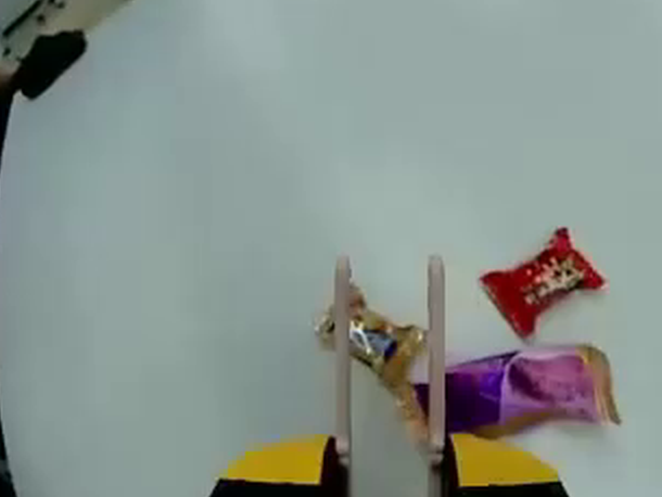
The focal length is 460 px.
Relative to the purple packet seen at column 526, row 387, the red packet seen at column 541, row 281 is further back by 1.0 inches.
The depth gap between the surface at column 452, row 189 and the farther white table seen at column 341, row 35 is 3.1 inches.
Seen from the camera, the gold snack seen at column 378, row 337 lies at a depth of 7.2 inches.
